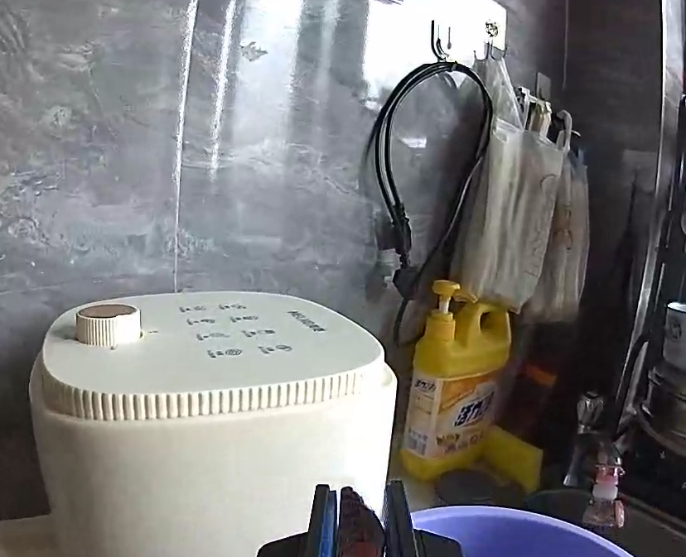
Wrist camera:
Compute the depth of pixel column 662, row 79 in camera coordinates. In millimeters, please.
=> The distance between the lens and pixel column 662, row 79 is 610 mm.
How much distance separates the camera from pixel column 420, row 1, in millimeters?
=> Relative to the camera, pixel column 420, row 1 sits at a depth of 527 mm.
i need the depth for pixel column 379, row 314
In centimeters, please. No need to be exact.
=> Pixel column 379, row 314 sits 57 cm from the camera.
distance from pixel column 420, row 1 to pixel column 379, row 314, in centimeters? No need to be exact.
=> Pixel column 420, row 1 and pixel column 379, row 314 are 37 cm apart.
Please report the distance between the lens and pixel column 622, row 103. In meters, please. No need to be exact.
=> Looking through the camera, pixel column 622, row 103 is about 0.66 m away.
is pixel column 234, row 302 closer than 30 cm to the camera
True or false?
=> False
